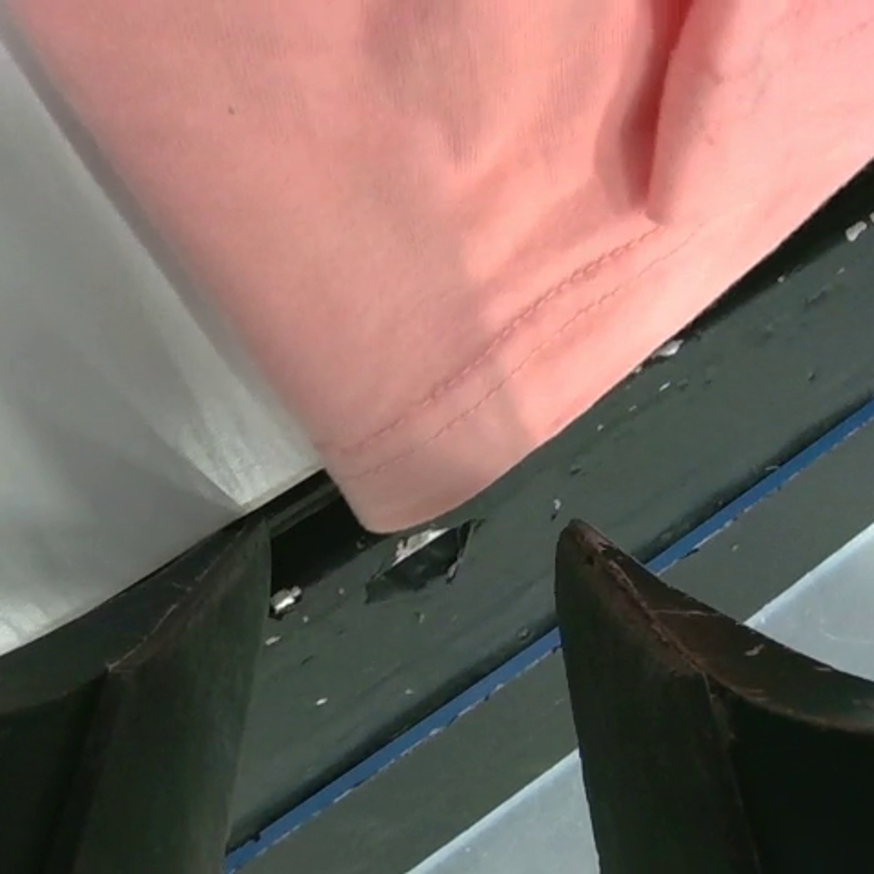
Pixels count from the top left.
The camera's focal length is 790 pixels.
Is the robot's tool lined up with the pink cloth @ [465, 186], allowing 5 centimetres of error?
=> no
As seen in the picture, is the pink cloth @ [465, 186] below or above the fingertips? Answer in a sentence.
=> The pink cloth @ [465, 186] appears above the fingertips in the picture.
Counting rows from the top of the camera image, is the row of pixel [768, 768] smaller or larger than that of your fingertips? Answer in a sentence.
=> The row number is larger for pixel [768, 768].
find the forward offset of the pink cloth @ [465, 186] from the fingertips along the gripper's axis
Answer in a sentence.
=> Measured along the approach axis, the fingertips are short of the pink cloth @ [465, 186] by 0.022 metres.
